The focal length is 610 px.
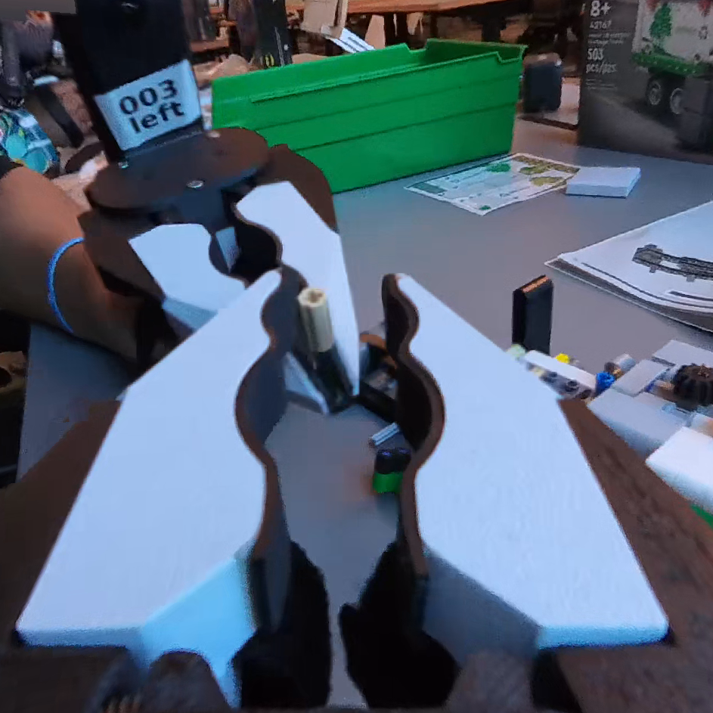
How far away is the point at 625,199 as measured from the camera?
48.8cm

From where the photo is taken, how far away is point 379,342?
30.4 centimetres

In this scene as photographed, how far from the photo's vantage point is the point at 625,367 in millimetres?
212

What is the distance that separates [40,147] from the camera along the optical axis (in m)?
0.778

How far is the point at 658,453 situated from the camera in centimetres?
16.1

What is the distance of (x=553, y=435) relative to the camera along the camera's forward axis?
8.8cm

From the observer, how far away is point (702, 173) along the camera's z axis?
0.518m

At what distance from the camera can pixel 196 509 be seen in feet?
0.252

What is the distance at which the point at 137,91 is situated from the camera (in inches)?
9.17
